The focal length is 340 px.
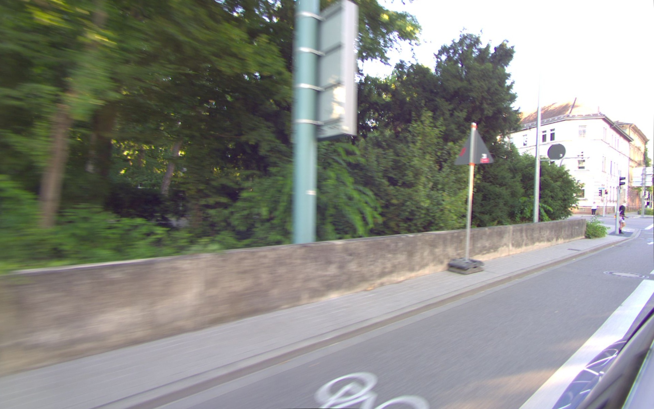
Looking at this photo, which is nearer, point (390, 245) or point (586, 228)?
point (390, 245)

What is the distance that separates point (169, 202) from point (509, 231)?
10431 millimetres

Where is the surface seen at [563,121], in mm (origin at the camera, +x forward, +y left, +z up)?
(44505, -31678, 10014)

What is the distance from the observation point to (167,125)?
808 centimetres

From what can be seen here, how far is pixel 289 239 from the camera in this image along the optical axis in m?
5.31

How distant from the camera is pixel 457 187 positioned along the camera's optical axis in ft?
30.1

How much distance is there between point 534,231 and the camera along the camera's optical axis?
1030 cm

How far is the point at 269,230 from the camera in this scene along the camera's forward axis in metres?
6.75

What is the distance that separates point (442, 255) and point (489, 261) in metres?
1.85

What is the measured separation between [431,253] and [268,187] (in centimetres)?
359

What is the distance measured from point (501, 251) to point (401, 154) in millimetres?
3515

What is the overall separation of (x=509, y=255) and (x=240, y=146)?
867 cm

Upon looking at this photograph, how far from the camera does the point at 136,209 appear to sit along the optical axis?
11.8m

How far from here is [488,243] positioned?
27.0ft

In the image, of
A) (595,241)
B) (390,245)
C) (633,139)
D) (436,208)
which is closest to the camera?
(390,245)

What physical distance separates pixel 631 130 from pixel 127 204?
76702mm

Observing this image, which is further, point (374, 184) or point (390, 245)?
point (374, 184)

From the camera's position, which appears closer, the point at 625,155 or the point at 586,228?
the point at 586,228

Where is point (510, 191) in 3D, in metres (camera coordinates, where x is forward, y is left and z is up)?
(11.93, -6.62, 0.31)

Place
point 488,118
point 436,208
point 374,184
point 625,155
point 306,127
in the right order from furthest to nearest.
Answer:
1. point 625,155
2. point 488,118
3. point 436,208
4. point 374,184
5. point 306,127

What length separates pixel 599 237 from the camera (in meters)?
14.3

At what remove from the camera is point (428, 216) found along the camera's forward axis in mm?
8297

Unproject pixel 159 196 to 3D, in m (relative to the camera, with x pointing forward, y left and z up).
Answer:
(13.38, 6.46, 0.18)
